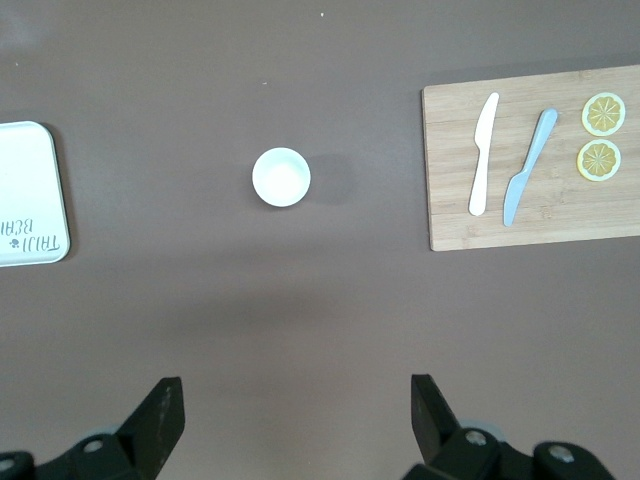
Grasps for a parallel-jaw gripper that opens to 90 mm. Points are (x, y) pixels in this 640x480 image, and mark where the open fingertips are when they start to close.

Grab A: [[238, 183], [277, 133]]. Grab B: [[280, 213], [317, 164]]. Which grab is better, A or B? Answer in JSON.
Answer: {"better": "B", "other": "slips"}

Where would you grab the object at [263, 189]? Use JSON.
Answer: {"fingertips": [[250, 173], [313, 165]]}

